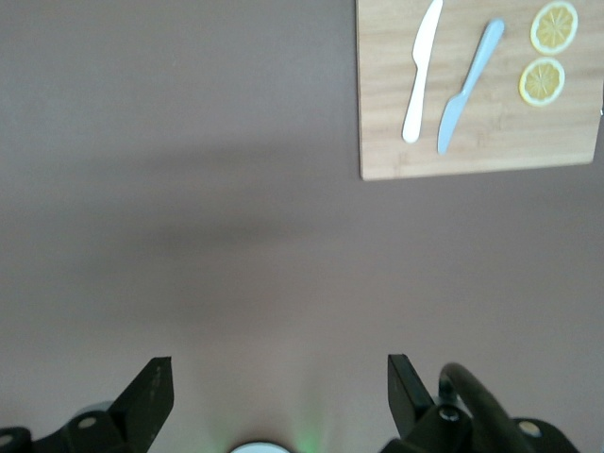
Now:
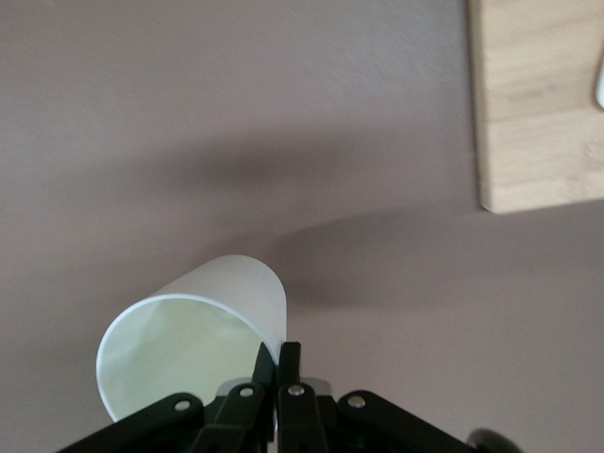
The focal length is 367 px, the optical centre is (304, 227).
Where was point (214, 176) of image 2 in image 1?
[241, 151]
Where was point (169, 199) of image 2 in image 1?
[217, 160]
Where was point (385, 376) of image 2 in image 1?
[312, 258]
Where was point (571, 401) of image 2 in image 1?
[399, 276]
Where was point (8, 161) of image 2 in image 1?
[138, 133]
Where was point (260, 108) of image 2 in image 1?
[266, 122]
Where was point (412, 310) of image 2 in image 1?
[327, 224]
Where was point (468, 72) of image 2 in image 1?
[356, 118]
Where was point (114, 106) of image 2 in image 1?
[198, 113]
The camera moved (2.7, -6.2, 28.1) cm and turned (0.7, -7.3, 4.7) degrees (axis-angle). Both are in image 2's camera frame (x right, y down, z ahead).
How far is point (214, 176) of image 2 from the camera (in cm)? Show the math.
Match in image 1: (241, 151)
Lens distortion: small
Without the rotation = (241, 151) rotated by (-0.7, 7.3, -4.7) degrees = (283, 160)
Parallax in x = 283 − 214 = 69 px
Pixels from centre = 283 − 304 = -21 px
Depth = (focal length × move right − pixels from centre × move ahead) / parallax = (367 × 2.7 − (-21) × 28.1) / 69 = (990.9 − (-590.1)) / 69 = 1581 / 69 = 22.9 cm
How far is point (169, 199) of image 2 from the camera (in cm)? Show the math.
Match in image 1: (217, 160)
Lens distortion: small
Without the rotation = (217, 160) rotated by (-0.7, 7.3, -4.7) degrees = (260, 171)
Parallax in x = 260 − 169 = 91 px
Pixels from centre = 260 − 304 = -44 px
Depth = (focal length × move right − pixels from centre × move ahead) / parallax = (367 × 2.7 − (-44) × 28.1) / 91 = (990.9 − (-1236.4)) / 91 = 2227.3 / 91 = 24.5 cm
